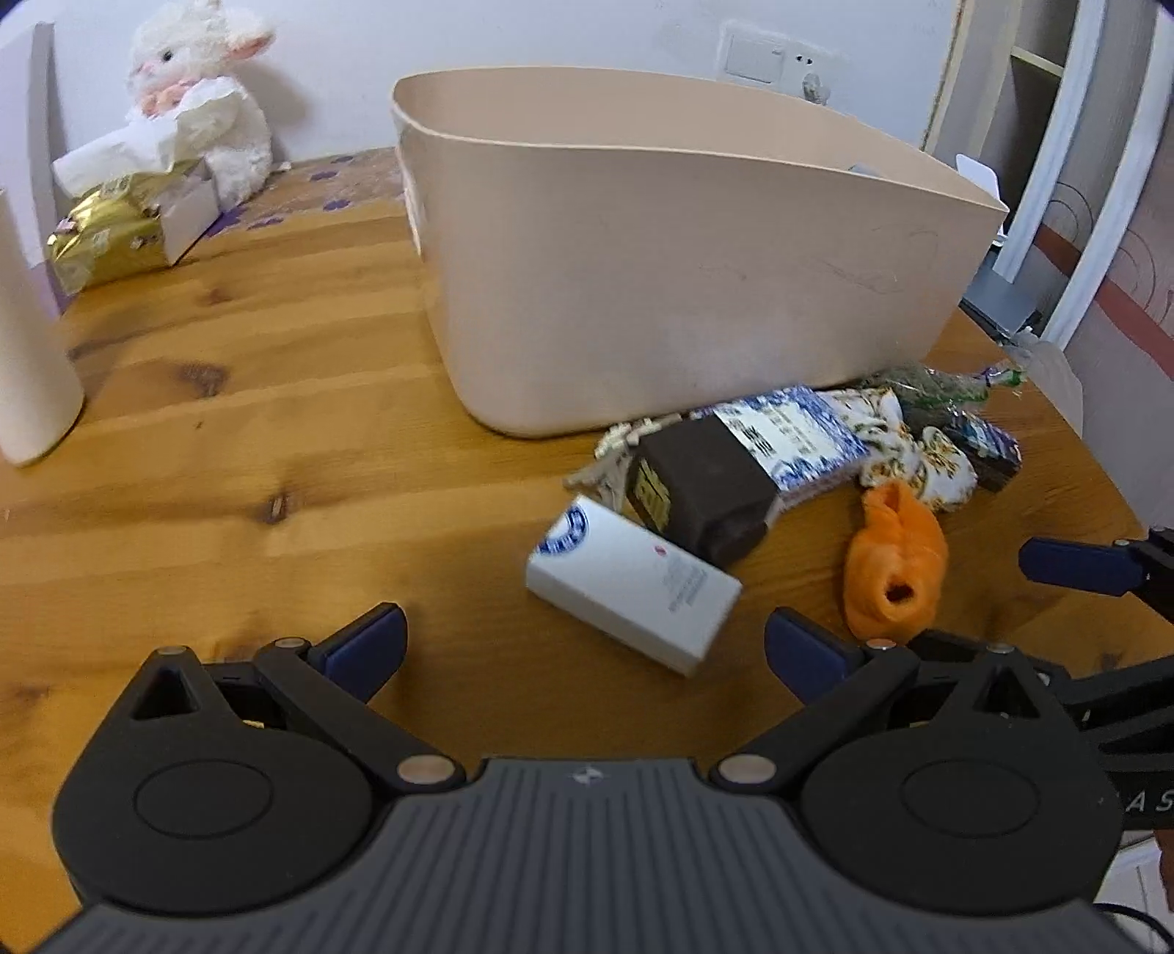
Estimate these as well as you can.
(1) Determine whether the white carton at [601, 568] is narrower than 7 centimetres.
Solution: Yes
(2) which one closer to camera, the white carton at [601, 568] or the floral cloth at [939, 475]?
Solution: The white carton
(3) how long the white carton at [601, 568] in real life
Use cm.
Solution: Roughly 5.9 centimetres
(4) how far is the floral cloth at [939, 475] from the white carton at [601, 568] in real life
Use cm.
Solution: Roughly 14.9 centimetres
